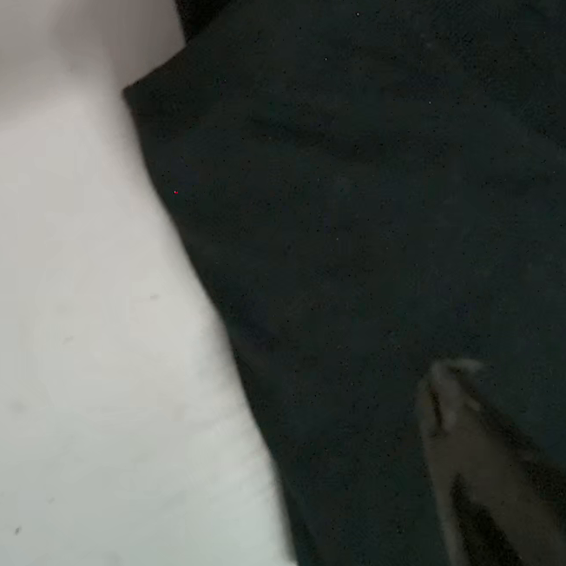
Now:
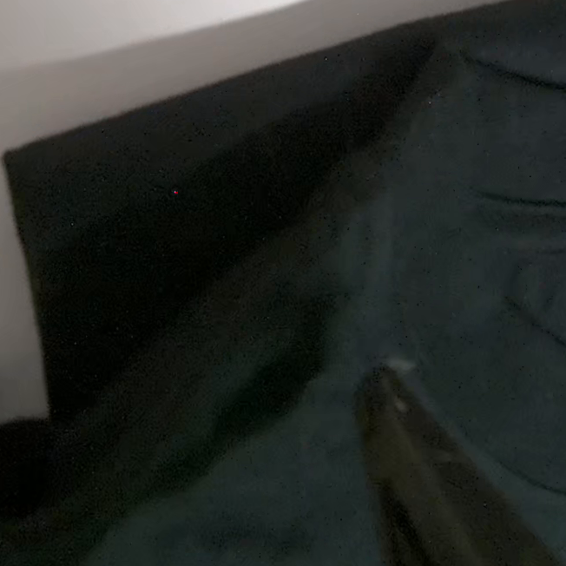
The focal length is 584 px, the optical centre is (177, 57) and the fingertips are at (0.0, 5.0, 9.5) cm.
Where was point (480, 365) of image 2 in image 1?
[503, 50]
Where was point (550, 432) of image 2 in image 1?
out of view
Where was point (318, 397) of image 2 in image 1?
[361, 50]
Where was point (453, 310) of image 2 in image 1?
[472, 4]
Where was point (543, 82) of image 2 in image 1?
out of view
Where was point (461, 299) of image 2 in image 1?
out of view
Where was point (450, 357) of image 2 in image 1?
[473, 39]
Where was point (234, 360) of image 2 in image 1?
[291, 19]
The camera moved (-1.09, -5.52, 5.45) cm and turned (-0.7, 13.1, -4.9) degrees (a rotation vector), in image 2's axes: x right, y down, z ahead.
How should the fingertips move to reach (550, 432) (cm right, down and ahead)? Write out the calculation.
Match in image 1: out of view, so can't triangulate
Depth ≈ 13.0 cm
Right of the camera ≈ 8.3 cm
Down from the camera ≈ 7.8 cm
Offset = (right, down, depth) - fingertips = (8.3, 7.8, 13.0) - (0.0, 5.0, 9.5) = (8.3, 2.8, 3.5) cm
If I closed now, would that point be between the fingertips? no
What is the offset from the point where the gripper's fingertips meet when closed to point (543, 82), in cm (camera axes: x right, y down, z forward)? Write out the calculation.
Match in image 1: out of view, so can't triangulate
Depth ≈ 12.0 cm
Right of the camera = (x - centre x) * depth / focal length = (543 - 177) * 12.0 / 584 = 7.5 cm
Down from the camera = (y - centre y) * depth / focal length = (82 - 57) * 12.0 / 584 = 0.5 cm
Offset = (right, down, depth) - fingertips = (7.5, 0.5, 12.0) - (0.0, 5.0, 9.5) = (7.5, -4.5, 2.5) cm
If I closed now, would that point be between the fingertips? no
